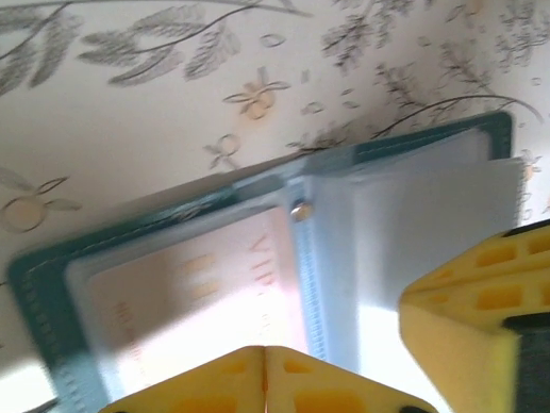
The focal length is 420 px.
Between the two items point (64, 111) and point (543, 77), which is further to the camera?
point (543, 77)

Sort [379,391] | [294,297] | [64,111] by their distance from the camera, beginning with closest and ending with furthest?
1. [379,391]
2. [64,111]
3. [294,297]

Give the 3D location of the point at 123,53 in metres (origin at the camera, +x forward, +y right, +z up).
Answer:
(0.093, -0.034, 0.035)

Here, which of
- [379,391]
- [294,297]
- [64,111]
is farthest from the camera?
[294,297]

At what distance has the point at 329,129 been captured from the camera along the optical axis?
130 mm

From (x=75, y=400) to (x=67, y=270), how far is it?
0.112ft

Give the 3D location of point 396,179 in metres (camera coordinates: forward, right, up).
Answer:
(0.134, 0.038, 0.009)

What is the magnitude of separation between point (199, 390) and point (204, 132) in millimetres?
64

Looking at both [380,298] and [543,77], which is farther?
[543,77]

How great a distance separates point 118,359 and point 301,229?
2.43 inches

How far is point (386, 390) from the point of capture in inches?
2.72

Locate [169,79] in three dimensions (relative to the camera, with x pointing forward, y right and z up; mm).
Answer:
(100, -26, 31)

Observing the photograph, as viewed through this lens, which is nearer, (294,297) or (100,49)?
(100,49)

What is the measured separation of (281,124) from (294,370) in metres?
0.07

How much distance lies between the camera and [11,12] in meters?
0.08

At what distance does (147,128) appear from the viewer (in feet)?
0.33

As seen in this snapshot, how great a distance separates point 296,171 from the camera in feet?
0.40

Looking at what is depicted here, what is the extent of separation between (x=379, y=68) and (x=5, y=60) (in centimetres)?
10.4

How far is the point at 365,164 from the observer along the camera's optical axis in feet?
0.43

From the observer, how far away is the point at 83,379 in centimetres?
10.1

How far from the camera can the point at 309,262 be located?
0.425ft

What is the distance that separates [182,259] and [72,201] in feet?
0.10

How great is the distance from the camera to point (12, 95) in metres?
0.08
